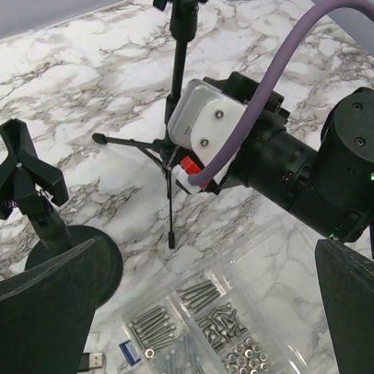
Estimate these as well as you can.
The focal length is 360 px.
what depth is the empty clip stand located at (20, 177) at
[1] 25.7 centimeters
[2] 12.1 centimeters
-> 1
what depth is the spot at pixel (132, 94) at
[1] 58.6 centimeters
[2] 41.5 centimeters
-> 1
what depth is the spot at pixel (277, 4) at
[1] 23.0 centimeters
[2] 133.0 centimeters
[3] 41.3 centimeters
[4] 74.1 centimeters
-> 4
what depth is the spot at pixel (149, 277) at
[1] 45.4 centimeters
[2] 30.2 centimeters
[3] 13.4 centimeters
[4] 20.1 centimeters
-> 1
what depth is the spot at pixel (3, 226) at
[1] 72.6 centimeters
[2] 46.7 centimeters
-> 2
